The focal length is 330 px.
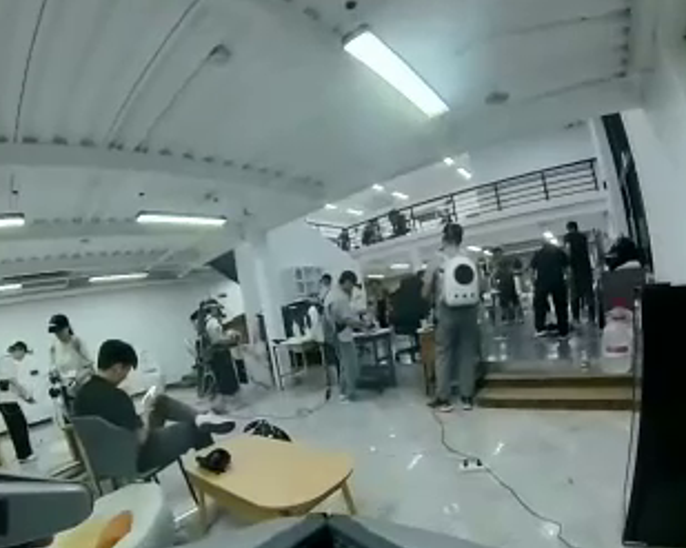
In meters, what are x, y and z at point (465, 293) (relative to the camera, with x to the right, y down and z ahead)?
(1.061, 0.148, 2.868)

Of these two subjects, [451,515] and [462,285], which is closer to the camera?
[451,515]

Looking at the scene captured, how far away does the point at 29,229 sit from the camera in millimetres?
3532

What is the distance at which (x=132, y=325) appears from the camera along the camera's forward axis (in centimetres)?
569.4

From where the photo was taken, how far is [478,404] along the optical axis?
9.877 feet

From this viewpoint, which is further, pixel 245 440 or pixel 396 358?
pixel 396 358

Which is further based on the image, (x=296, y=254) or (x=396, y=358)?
(x=296, y=254)

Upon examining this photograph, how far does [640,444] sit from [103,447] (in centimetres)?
263.4

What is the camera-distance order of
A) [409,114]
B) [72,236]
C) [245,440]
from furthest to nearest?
[72,236], [409,114], [245,440]

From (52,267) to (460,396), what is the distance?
668.9 centimetres

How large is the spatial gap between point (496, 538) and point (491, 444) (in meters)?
1.026

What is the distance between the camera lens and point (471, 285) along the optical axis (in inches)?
113.07

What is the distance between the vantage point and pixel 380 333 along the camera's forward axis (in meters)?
4.215

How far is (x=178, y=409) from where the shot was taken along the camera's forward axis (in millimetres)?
2053

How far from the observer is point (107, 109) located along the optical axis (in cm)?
226.7

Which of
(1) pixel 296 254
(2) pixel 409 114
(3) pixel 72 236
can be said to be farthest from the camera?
(1) pixel 296 254

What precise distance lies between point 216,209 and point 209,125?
213.3 cm

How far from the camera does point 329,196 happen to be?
4872 mm

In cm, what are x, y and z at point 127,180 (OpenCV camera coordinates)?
(-235.5, -113.6, 344.3)

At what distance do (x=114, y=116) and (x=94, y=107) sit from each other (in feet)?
0.644

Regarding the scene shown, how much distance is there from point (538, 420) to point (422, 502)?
1.413 meters

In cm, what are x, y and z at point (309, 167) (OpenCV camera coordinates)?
(-40.6, -134.0, 427.4)

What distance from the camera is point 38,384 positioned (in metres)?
4.575
